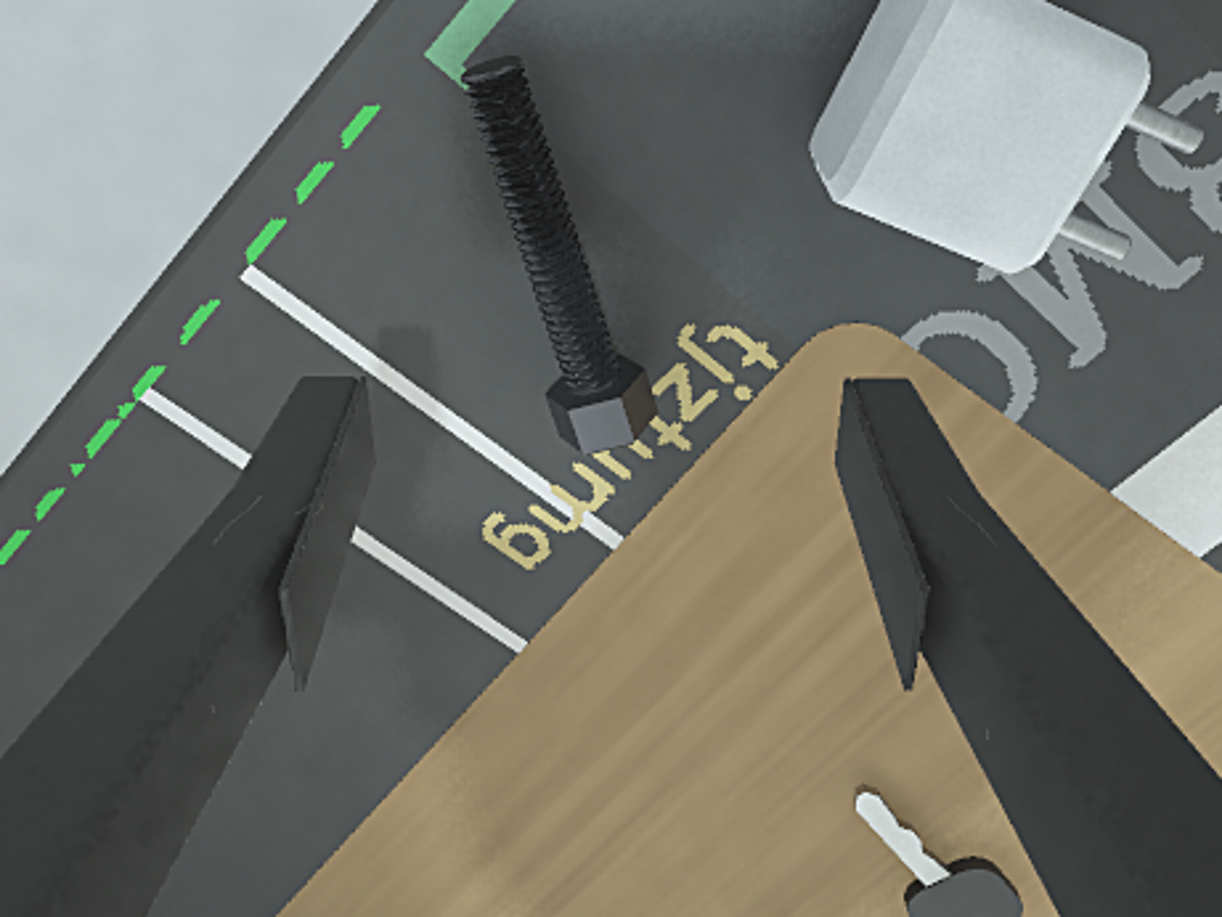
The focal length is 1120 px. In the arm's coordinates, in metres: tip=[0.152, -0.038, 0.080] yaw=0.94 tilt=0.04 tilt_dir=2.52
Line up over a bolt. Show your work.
Bolt: at (592, 377)
Where the gripper would land: (606, 282)
Offset right in the image ≈ -0.003 m
Offset up in the image ≈ -0.012 m
Image right, in the arm's axes = (cos(yaw), sin(yaw)) = (cos(0.94), sin(0.94)) = (0.590, 0.808)
Image up, in the arm's axes = (-sin(yaw), cos(yaw)) = (-0.808, 0.590)
Move = offset right × image right + offset up × image up = -0.003 × (0.590, 0.808) + (-0.012) × (-0.808, 0.590) = (0.008, -0.010) m
Goal = tip + move = (0.152, -0.038) + (0.008, -0.010) = (0.160, -0.048) m
Length of the move = √(0.008² + (-0.010)²) = 0.013 m
Lined up before the move (within 0.02 m)? 0.013 < 0.02, so yes
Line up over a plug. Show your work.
Plug: at (984, 115)
Where the gripper would land: (606, 282)
Offset right in the image ≈ 0.052 m
Offset up in the image ≈ 0.037 m
Image right, in the arm's axes = (cos(yaw), sin(yaw)) = (cos(0.94), sin(0.94)) = (0.590, 0.808)
Image up, in the arm's axes = (-sin(yaw), cos(yaw)) = (-0.808, 0.590)
Move = offset right × image right + offset up × image up = 0.052 × (0.590, 0.808) + 0.037 × (-0.808, 0.590) = (0.001, 0.064) m
Goal = tip + move = (0.152, -0.038) + (0.001, 0.064) = (0.153, 0.026) m
Length of the move = √(0.001² + 0.064²) = 0.064 m
Lined up before the move (within 0.02 m)? 0.064 ≥ 0.02, so no
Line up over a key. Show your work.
Key: at (942, 889)
Where the gripper would land: (606, 282)
Offset right in the image ≈ 0.077 m
Offset up in the image ≈ -0.147 m
Image right, in the arm's axes = (cos(yaw), sin(yaw)) = (cos(0.94), sin(0.94)) = (0.590, 0.808)
Image up, in the arm's axes = (-sin(yaw), cos(yaw)) = (-0.808, 0.590)
Move = offset right × image right + offset up × image up = 0.077 × (0.590, 0.808) + (-0.147) × (-0.808, 0.590) = (0.164, -0.025) m
Goal = tip + move = (0.152, -0.038) + (0.164, -0.025) = (0.316, -0.063) m
Length of the move = √(0.164² + (-0.025)²) = 0.166 m
Lined up before the move (within 0.02 m)? 0.166 ≥ 0.02, so no
